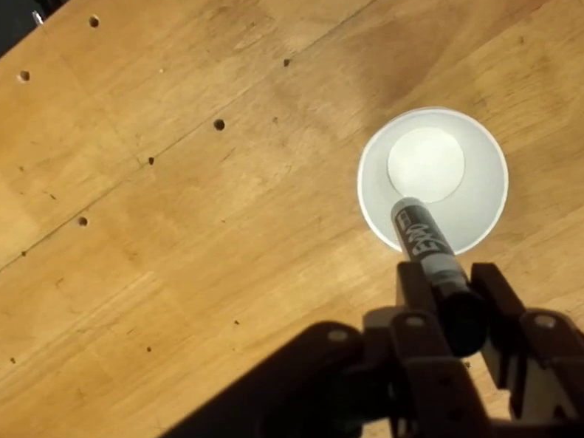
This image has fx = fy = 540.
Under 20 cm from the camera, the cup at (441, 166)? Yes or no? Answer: no
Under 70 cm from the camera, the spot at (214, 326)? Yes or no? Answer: yes
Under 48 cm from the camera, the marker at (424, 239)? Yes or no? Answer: yes
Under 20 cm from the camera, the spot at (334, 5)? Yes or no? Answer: no
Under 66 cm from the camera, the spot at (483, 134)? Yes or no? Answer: yes
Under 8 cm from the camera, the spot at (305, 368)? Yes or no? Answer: no
